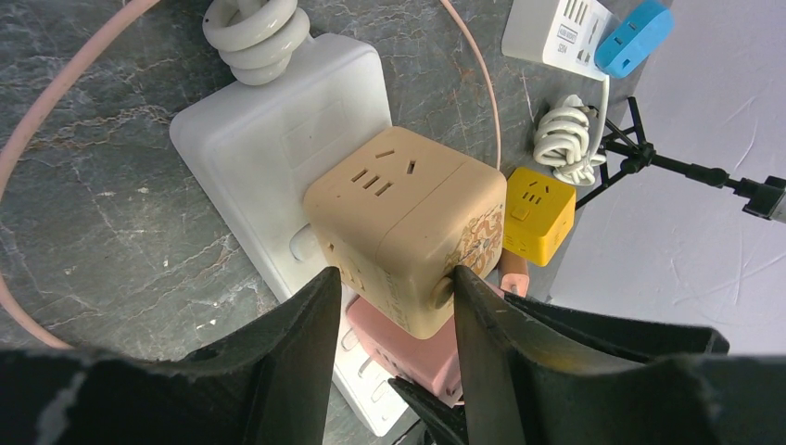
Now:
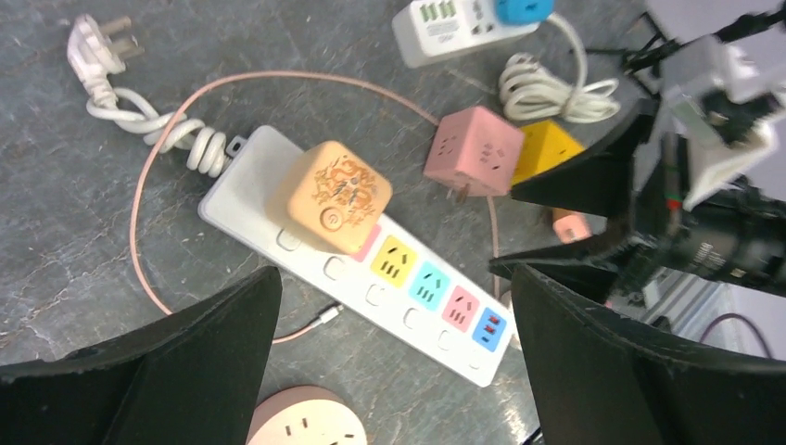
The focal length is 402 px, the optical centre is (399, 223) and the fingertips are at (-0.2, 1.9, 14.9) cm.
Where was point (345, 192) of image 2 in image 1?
[471, 256]
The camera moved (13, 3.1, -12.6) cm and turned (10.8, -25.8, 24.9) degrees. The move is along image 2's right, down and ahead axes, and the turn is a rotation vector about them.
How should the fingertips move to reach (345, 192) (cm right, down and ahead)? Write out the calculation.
Same point in image 1: (471, 256)
Lens distortion: small
Without the rotation = (471, 256) rotated by (-10.8, 25.8, -24.9) degrees = (719, 261)
Disparity in x = 719 − 345 = 374 px
Pixels from centre = 719 − 399 = 320 px
Depth = (focal length × move right − pixels from centre × move ahead) / disparity = (402 × 13 − 320 × (-12.6)) / 374 = (5226 − (-4032)) / 374 = 9258 / 374 = 24.8 cm
Right of the camera = (x − centre x) × depth / focal length = (345 − 399) × 24.8 / 402 = -3.3 cm
Down from the camera = (y − centre y) × depth / focal length = (192 − 223) × 24.8 / 402 = -1.9 cm
From the fingertips = (right, down, depth) − fingertips = (-3.3, -1.9, 24.8) − (-0.2, 1.9, 14.9) = (-3.1, -3.8, 9.9) cm
Would closing now pinch that exact spot? no
